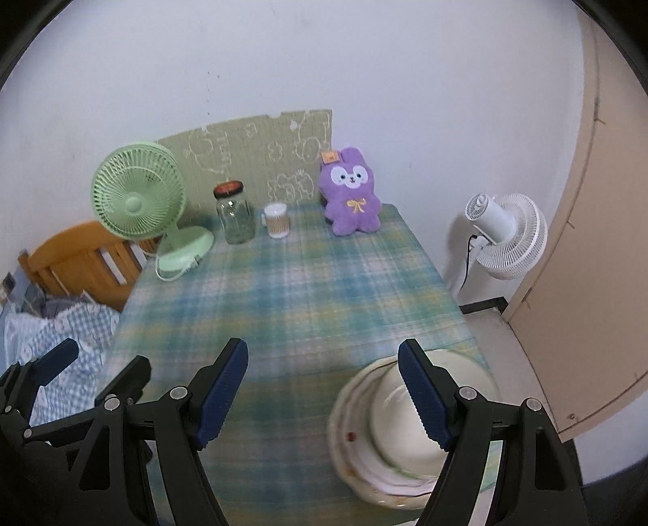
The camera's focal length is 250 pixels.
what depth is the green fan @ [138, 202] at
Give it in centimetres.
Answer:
Roughly 35.5 centimetres.
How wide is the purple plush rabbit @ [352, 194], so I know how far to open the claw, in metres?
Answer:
Just about 0.126 metres.
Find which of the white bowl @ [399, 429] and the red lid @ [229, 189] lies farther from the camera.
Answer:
The red lid is more distant.
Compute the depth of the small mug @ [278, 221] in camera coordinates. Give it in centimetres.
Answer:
55.9 centimetres or so.
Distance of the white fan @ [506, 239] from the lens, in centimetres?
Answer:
About 58.5 centimetres from the camera.
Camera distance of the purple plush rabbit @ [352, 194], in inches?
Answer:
That's 21.6 inches.
